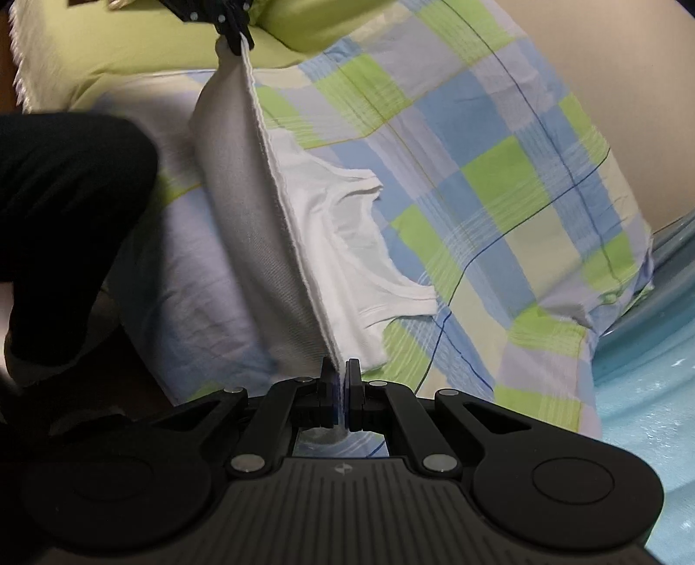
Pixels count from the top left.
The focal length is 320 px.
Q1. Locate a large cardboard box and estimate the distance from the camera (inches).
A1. Large cardboard box not found.

Q2. distance from camera to the spot at x=332, y=115?
A2. About 24.6 inches.

Q3. Locate a white sleeveless shirt with one point.
A3. x=347, y=243

